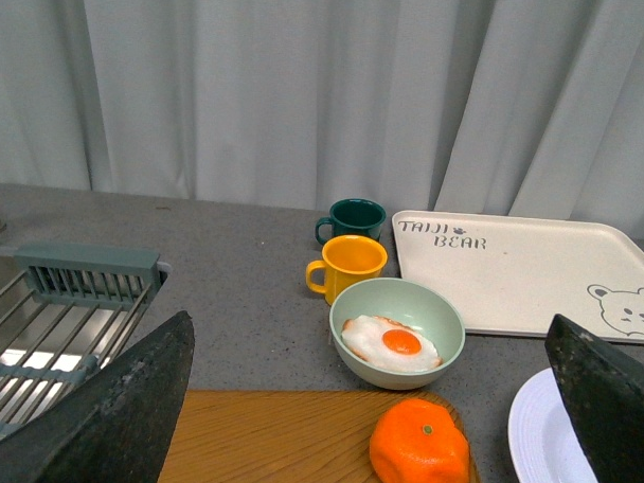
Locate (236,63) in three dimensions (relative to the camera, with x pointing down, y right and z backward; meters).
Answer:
(-0.252, -0.120, -0.602)

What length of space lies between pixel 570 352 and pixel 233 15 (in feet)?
1.99

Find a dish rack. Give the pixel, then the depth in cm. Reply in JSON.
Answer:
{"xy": [65, 318], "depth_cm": 57.5}

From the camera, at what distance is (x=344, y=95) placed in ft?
2.03

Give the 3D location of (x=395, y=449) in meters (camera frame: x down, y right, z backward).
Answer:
(0.149, 0.053, -0.298)

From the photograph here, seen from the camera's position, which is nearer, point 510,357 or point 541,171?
point 510,357

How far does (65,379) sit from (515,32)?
683 millimetres

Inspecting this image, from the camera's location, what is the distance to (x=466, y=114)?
59.8 centimetres

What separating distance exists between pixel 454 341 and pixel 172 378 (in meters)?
0.37

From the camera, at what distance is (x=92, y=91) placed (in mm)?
666

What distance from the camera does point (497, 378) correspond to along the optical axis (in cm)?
43.6

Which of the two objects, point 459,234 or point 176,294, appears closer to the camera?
point 176,294

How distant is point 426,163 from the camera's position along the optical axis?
2.126 ft

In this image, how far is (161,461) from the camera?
0.280 feet

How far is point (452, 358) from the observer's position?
38.0cm

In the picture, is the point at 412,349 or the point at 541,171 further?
the point at 541,171

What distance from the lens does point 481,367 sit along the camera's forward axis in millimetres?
447

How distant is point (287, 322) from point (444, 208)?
1.145 feet
